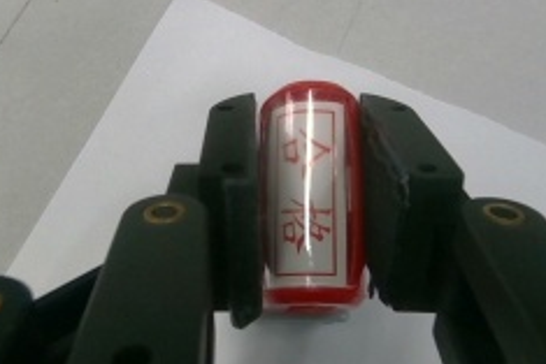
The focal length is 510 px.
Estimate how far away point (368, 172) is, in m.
0.104
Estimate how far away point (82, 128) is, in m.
0.141
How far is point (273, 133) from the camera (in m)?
0.110
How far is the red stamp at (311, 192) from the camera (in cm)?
10.9
